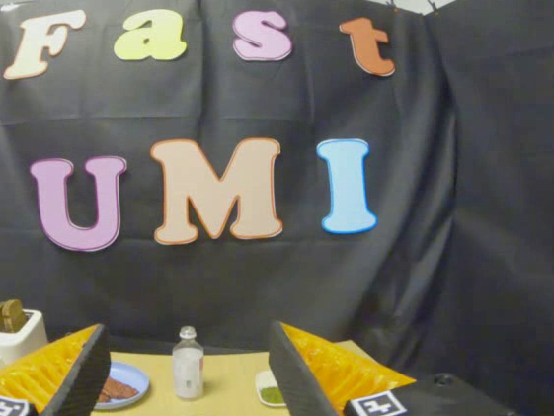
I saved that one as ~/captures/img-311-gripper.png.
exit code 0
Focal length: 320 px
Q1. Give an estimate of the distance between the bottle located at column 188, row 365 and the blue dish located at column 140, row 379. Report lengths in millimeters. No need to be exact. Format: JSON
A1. {"result_mm": 153}

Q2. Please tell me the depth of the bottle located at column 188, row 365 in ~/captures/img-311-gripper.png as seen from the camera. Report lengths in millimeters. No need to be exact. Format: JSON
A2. {"result_mm": 525}

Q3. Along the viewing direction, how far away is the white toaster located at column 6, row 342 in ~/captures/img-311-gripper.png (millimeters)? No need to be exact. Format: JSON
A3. {"result_mm": 381}

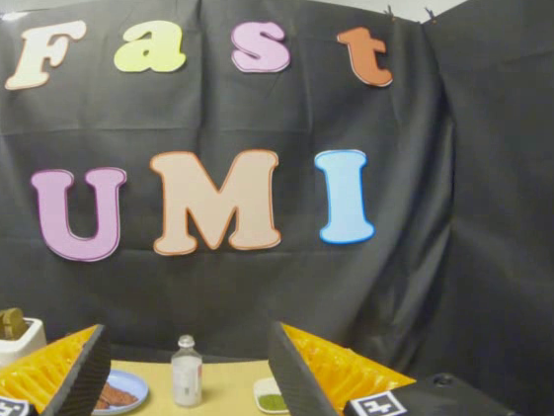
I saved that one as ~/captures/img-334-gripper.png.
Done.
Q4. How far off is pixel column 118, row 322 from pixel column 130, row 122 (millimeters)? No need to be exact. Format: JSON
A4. {"result_mm": 661}

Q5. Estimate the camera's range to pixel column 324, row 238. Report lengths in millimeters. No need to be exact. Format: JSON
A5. {"result_mm": 909}

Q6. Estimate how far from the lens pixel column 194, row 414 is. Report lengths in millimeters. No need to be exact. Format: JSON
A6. {"result_mm": 512}

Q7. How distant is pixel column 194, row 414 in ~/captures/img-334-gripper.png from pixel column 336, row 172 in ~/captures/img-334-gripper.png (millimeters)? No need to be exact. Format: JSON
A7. {"result_mm": 790}

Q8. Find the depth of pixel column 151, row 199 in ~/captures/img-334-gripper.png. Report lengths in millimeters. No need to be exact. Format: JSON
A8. {"result_mm": 813}

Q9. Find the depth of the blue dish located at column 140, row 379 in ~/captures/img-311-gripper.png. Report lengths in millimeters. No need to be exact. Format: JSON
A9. {"result_mm": 559}

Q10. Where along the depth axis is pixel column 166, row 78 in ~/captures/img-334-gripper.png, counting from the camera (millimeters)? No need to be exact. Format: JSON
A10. {"result_mm": 841}

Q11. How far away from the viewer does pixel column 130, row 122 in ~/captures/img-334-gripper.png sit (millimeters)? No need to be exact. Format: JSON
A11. {"result_mm": 811}

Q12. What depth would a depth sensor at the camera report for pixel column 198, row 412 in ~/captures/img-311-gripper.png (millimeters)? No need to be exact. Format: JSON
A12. {"result_mm": 497}

